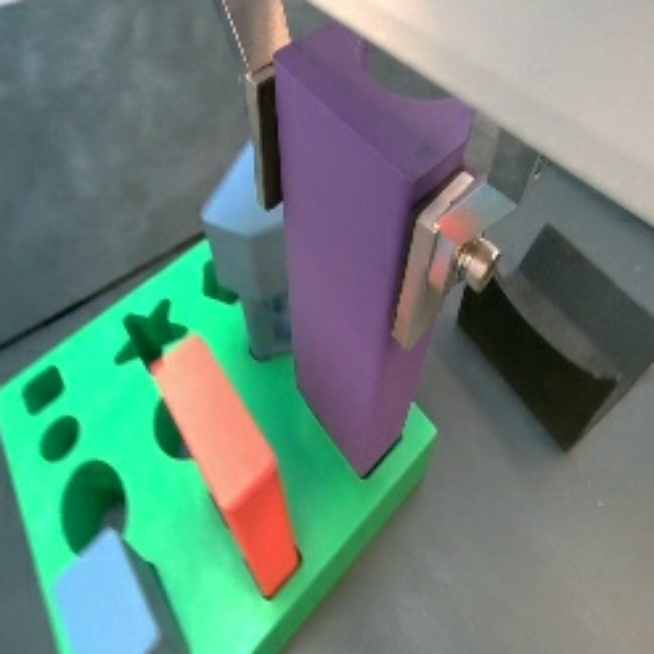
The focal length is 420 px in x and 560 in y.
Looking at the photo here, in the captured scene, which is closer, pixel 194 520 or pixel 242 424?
pixel 242 424

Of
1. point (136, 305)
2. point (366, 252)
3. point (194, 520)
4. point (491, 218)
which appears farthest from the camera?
point (136, 305)

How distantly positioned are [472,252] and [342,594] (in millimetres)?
221

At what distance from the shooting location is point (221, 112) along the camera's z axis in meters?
0.437

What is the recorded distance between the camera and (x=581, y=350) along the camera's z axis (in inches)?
13.91

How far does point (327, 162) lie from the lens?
136mm

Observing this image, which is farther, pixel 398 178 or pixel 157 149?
pixel 157 149

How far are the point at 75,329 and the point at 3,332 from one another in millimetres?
63

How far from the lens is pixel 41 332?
38.7 cm

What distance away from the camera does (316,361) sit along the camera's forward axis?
0.719 feet

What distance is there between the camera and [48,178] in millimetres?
382

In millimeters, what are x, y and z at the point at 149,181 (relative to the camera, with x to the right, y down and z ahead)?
(-180, -111, 415)

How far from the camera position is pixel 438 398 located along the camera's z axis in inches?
13.50

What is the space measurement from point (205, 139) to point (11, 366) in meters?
0.247

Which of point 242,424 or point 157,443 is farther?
point 157,443

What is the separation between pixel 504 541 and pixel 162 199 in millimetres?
383

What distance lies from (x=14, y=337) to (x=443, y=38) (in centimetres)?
44.4

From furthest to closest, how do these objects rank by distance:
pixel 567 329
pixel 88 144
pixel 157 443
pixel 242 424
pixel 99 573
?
pixel 88 144 > pixel 567 329 > pixel 157 443 > pixel 99 573 > pixel 242 424

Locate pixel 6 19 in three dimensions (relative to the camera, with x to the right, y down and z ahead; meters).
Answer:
(-0.287, -0.207, 0.363)

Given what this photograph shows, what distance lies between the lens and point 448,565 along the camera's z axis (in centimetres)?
28.1

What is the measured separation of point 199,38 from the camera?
0.424 meters

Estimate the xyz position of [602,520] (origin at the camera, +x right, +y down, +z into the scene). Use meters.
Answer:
(0.193, 0.101, 0.292)
